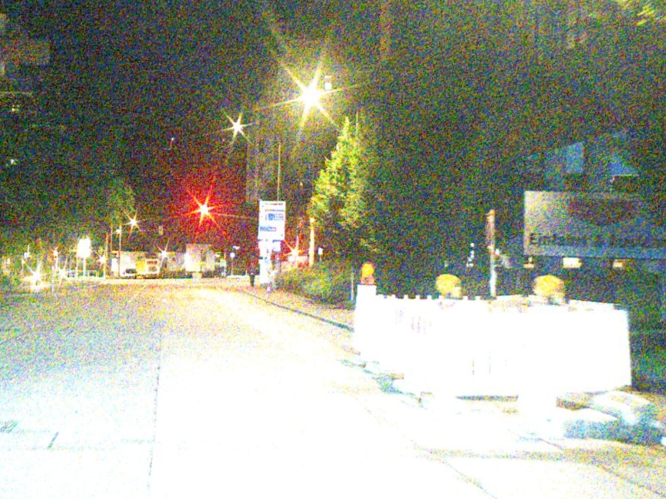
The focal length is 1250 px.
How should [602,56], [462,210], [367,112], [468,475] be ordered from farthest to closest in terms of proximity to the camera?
[367,112], [462,210], [602,56], [468,475]

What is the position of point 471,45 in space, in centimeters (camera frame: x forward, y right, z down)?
(3812, 411, -582)

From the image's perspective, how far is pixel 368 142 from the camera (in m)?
46.3

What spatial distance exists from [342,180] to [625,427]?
37.5 metres

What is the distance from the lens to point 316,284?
67288 mm

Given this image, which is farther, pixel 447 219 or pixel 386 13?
pixel 386 13

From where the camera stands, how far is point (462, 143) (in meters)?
36.8

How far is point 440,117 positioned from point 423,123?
0.86 metres

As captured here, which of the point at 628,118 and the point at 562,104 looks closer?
the point at 628,118

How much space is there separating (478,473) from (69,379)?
8.04 m

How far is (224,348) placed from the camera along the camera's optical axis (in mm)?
23829

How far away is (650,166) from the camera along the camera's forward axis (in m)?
17.7

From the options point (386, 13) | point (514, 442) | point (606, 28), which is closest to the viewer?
point (514, 442)

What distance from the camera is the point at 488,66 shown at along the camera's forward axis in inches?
1463

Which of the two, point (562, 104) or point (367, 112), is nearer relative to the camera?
point (562, 104)

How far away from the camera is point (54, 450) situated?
34.0 ft

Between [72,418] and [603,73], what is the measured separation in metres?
9.34

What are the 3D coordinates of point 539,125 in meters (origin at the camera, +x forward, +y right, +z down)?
(36.66, 5.86, -3.40)

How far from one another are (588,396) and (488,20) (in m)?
23.1

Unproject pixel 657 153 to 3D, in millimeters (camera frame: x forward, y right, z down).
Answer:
(16999, 4241, -1200)

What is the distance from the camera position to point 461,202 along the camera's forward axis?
36.8 meters

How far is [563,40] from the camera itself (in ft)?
137

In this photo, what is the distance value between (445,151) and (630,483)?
26.6 m
